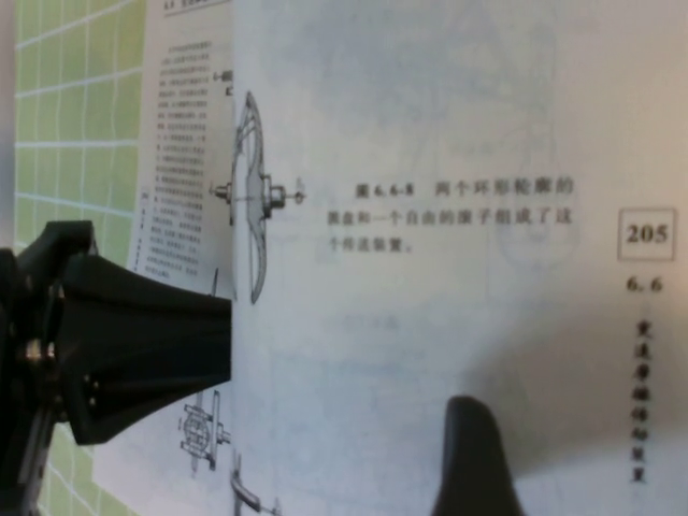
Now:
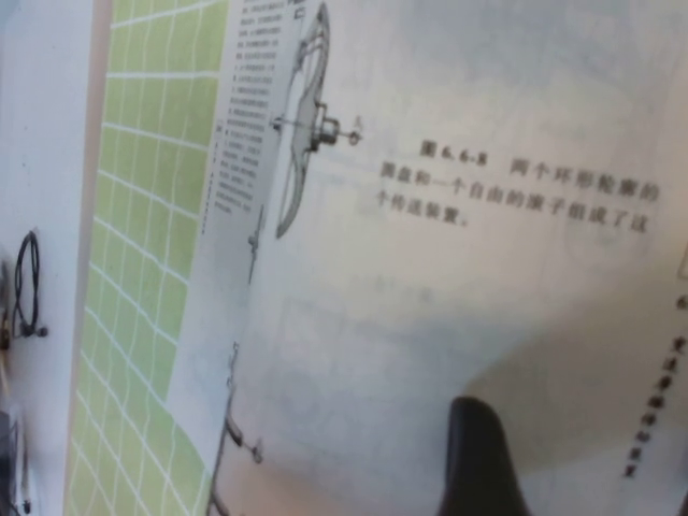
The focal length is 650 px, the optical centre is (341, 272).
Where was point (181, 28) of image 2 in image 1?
[95, 98]
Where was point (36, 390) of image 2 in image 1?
out of view
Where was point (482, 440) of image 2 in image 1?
on the gripper
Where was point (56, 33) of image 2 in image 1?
out of view
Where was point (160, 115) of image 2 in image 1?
[80, 184]
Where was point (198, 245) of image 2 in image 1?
hidden
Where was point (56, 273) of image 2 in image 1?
out of view
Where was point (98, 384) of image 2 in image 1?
hidden
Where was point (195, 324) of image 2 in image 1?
hidden
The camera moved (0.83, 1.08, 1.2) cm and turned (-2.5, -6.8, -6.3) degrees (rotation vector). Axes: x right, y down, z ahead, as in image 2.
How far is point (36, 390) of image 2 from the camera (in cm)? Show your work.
In image 1: out of view, so can't triangulate
Depth by eye ≈ 74.2 cm
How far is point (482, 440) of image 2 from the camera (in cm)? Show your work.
In image 1: it moves with the camera, so can't triangulate
Depth by eye ≈ 9.8 cm
